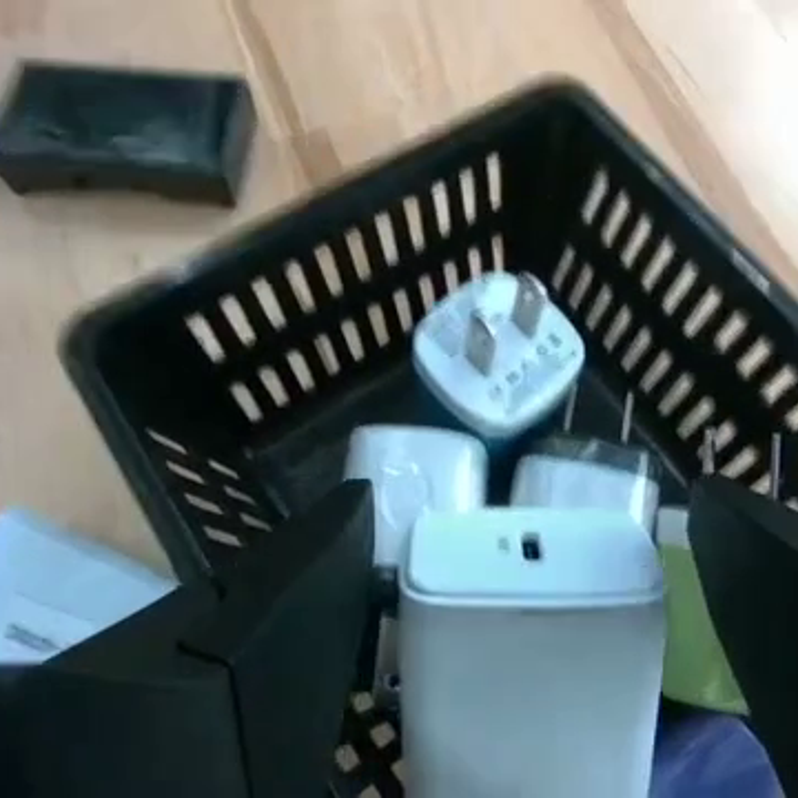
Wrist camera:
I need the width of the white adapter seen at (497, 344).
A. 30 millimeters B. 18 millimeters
A
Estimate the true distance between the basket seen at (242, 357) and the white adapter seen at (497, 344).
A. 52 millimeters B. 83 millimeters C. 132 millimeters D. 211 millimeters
A
